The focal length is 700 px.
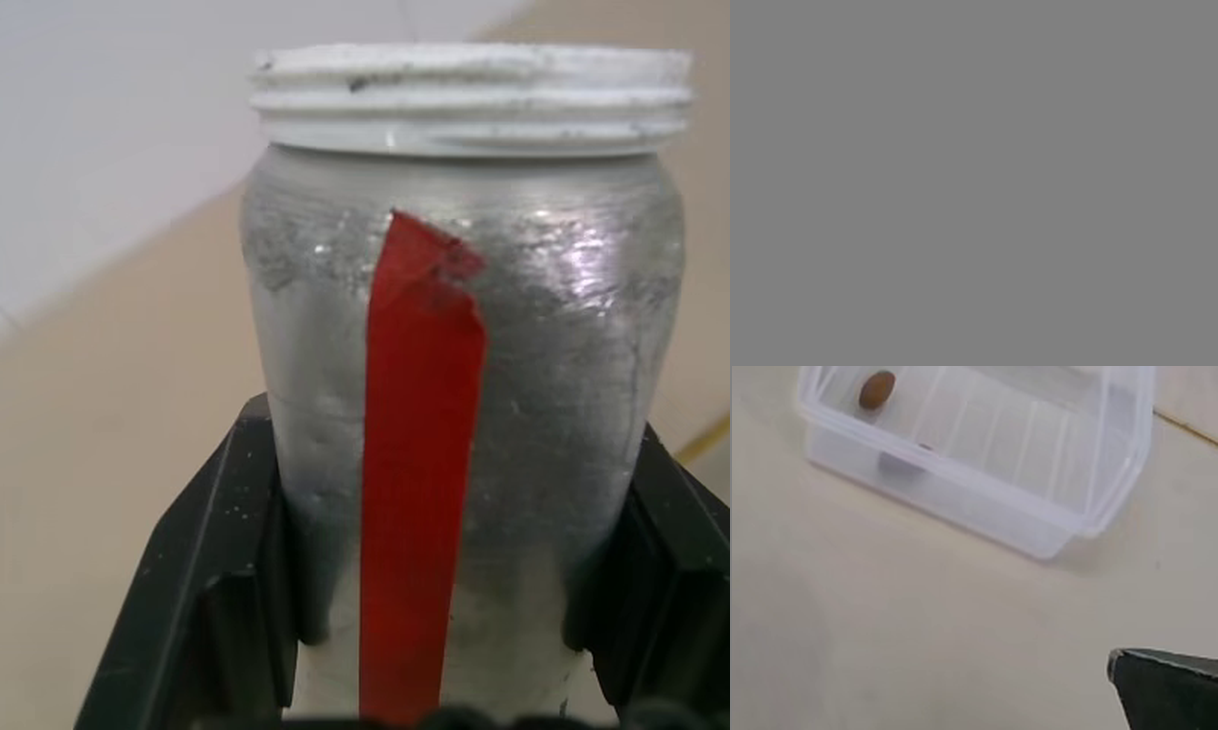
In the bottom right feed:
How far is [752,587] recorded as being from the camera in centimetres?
18.0

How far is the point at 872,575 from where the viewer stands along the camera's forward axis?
199mm

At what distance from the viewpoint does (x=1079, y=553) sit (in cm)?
23.8

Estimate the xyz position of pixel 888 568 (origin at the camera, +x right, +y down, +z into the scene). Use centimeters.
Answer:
(-2.6, 0.6, 20.4)

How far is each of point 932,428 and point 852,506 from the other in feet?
0.165

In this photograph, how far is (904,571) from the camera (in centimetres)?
20.5

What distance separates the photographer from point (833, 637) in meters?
0.180

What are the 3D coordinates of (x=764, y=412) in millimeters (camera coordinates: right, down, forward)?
(-69, -45, 225)

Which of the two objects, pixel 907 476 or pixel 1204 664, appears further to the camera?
pixel 907 476

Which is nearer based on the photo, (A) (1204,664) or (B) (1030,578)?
(A) (1204,664)

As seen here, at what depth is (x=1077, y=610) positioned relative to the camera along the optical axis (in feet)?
0.723

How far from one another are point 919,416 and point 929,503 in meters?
0.043

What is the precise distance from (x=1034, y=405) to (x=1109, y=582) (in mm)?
84

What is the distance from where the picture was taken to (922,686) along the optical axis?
0.593 feet

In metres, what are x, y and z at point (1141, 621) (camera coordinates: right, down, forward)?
(0.050, 0.023, 0.227)

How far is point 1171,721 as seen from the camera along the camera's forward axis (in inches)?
3.62

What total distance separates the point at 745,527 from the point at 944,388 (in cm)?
10.6

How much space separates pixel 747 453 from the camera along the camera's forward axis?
21.0cm

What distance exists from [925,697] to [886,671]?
0.040 feet

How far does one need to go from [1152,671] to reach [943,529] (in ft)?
0.431

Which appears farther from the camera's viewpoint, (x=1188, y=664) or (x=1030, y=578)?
(x=1030, y=578)
